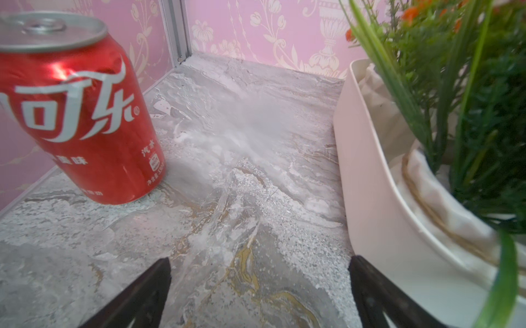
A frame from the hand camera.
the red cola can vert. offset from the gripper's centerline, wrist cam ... 7.4 cm up.
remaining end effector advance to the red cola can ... 3.2 cm.
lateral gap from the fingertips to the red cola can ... 9.3 cm left.
